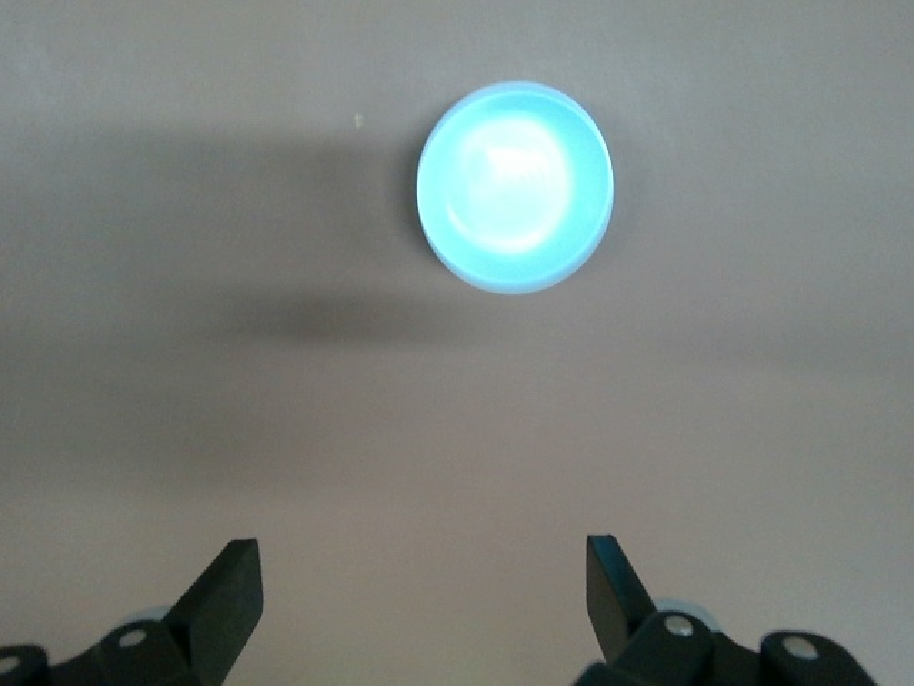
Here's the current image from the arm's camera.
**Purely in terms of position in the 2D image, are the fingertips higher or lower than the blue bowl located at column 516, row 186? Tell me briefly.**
The fingertips are lower in the 2D image.

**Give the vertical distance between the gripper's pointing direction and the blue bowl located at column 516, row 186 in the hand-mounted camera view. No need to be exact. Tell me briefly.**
Looks like 14 cm up.

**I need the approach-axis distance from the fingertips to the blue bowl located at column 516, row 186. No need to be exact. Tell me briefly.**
Looks like 22 cm.

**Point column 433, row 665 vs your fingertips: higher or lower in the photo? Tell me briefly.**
In the photo, point column 433, row 665 appears lower than the fingertips.

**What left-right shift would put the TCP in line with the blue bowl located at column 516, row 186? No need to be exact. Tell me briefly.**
5 cm to the right, approximately.

